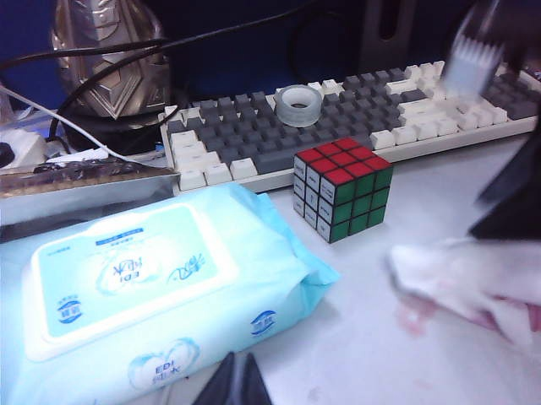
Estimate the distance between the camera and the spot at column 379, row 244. 30.7 centimetres.
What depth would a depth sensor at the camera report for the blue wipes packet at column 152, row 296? 20.1 centimetres.
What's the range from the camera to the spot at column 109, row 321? 19.1 centimetres.
